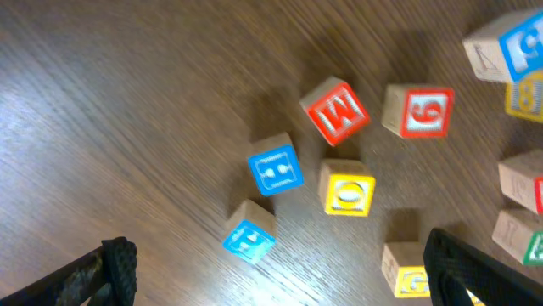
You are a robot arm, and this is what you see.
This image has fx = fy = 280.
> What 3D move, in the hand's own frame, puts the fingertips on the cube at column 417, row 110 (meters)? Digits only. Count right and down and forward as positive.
[0.09, -0.02, 0.09]
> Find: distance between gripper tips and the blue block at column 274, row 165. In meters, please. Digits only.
0.09
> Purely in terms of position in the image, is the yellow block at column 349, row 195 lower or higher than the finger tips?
Higher.
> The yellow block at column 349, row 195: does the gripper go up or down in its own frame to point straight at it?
down
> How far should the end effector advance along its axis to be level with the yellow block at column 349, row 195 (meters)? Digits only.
0.09
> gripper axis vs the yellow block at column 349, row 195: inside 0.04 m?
No.
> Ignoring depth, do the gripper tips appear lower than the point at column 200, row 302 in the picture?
No.
